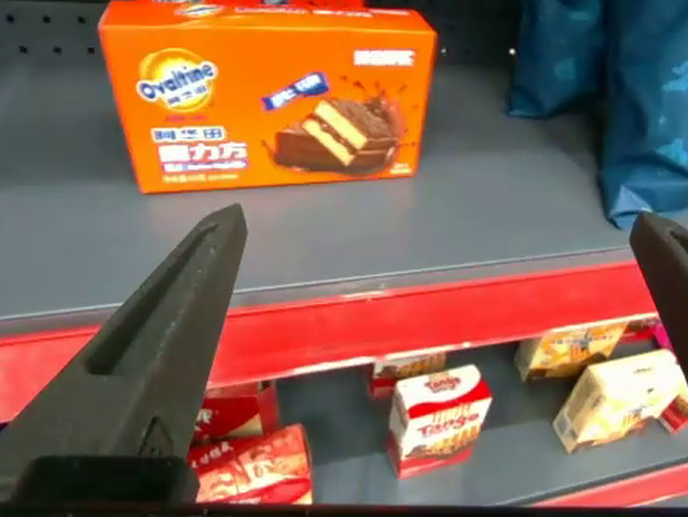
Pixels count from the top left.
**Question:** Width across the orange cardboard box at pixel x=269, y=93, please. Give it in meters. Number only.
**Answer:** 0.105

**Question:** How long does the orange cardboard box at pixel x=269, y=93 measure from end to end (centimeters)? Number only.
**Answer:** 17.7

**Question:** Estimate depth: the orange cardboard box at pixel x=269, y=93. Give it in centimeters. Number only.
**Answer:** 29.0

